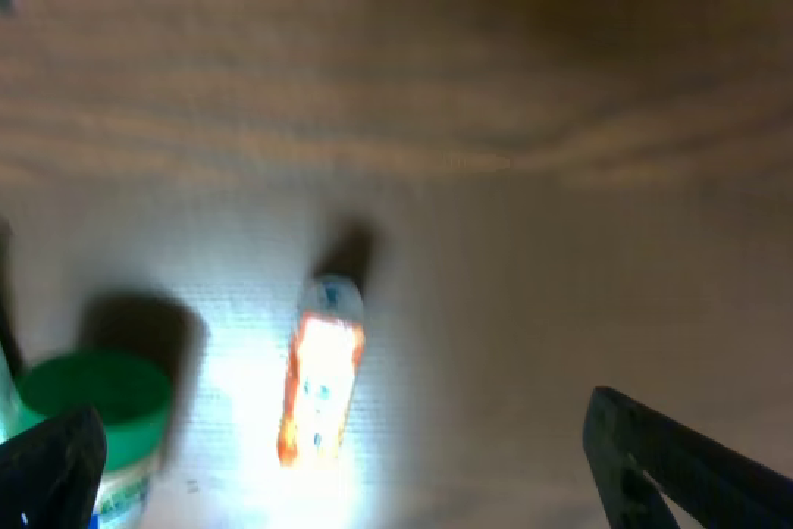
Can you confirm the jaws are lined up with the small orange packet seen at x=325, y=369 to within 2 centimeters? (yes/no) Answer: no
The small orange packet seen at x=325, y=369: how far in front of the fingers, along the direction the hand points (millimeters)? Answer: 85 millimeters
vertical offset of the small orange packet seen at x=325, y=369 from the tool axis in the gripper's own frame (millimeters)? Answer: 48 millimeters down
